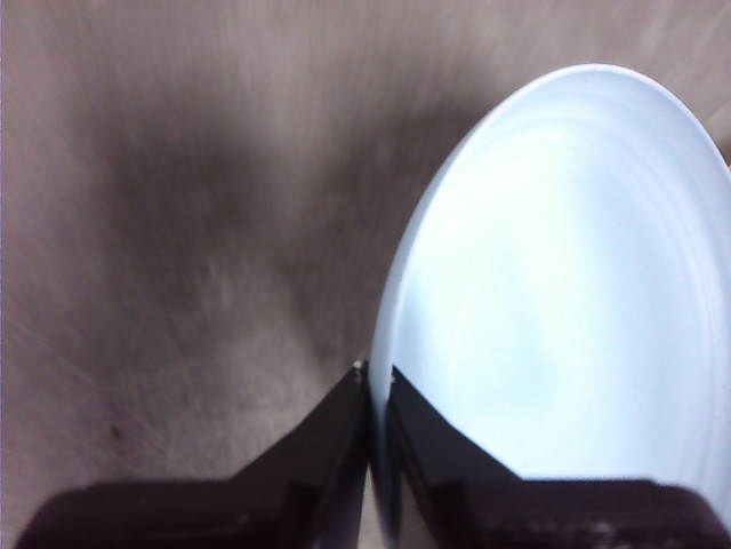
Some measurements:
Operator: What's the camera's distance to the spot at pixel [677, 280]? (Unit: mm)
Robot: ~219 millimeters
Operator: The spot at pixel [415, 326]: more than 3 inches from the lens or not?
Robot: yep
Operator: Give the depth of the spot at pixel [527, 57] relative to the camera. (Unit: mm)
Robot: ~294 millimeters
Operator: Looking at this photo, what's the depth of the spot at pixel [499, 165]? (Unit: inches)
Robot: ~6.7 inches
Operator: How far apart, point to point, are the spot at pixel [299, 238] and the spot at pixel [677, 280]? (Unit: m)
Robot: ~0.165 meters
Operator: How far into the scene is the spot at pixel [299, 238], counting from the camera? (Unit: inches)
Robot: ~9.5 inches
